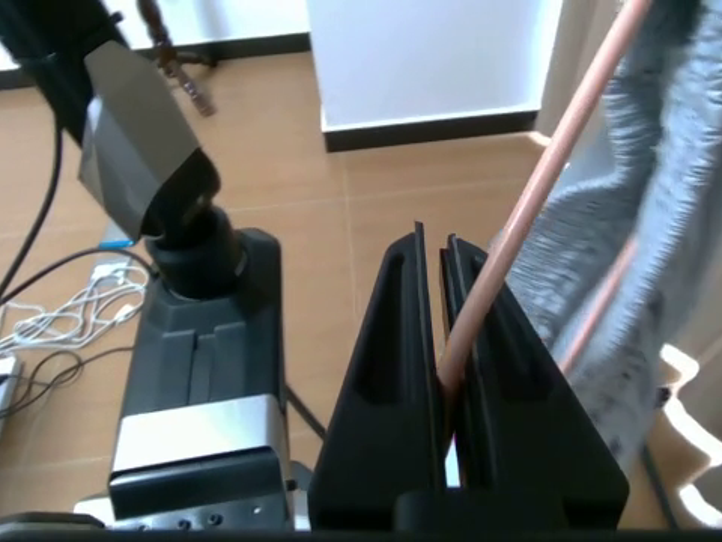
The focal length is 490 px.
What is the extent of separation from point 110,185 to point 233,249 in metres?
0.14

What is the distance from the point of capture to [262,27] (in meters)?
2.40

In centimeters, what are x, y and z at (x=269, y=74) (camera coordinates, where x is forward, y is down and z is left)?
(234.5, -93.1, 42.6)

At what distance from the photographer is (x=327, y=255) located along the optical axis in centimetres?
155.8

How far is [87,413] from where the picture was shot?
1.29 meters

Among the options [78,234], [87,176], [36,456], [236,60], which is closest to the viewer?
[87,176]

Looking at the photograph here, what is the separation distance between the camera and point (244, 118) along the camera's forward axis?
213.5cm

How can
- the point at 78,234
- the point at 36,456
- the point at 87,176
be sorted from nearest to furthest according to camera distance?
the point at 87,176, the point at 36,456, the point at 78,234

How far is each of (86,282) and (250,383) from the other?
1.34 meters

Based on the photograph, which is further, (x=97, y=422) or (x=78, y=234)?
(x=78, y=234)

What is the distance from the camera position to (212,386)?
0.47 m

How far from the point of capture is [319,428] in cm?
116.7

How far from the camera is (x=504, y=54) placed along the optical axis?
1650 millimetres

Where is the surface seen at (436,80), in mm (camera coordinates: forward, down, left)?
(1730, -683, -275)

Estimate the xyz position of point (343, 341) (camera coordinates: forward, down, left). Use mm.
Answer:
(1341, 191, 44)

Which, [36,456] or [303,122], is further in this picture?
[303,122]

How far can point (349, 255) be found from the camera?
5.065ft

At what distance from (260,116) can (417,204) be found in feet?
2.95

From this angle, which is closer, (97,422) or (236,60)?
(97,422)

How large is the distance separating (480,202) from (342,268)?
508 mm

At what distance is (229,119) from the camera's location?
2139mm

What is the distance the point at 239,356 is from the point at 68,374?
1124 mm

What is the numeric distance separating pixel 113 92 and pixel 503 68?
160.5 cm
